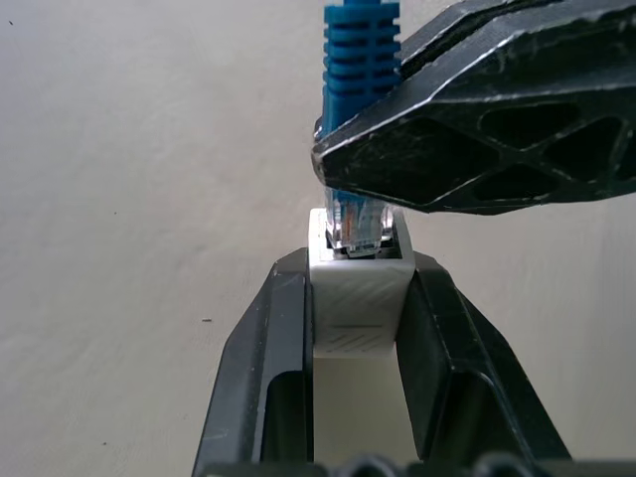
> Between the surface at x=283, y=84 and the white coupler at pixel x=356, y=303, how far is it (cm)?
approx 8.4 cm
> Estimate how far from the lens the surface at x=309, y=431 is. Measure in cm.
Estimated at 6.3 cm.
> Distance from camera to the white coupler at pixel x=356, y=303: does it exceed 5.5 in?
No.
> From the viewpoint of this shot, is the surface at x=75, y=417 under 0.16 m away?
Yes.
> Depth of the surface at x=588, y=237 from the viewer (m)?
Maybe 0.157 m.
